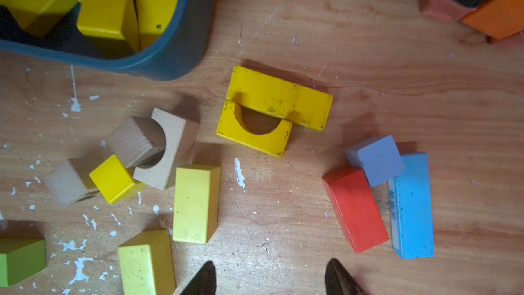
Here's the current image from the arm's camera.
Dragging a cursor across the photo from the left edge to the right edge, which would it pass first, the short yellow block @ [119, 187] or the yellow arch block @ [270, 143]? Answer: the short yellow block
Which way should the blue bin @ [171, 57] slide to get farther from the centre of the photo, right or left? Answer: left
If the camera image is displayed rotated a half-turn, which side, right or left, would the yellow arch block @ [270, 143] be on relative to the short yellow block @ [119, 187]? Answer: left
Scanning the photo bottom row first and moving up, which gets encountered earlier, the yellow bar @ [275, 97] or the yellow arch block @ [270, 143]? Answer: the yellow arch block
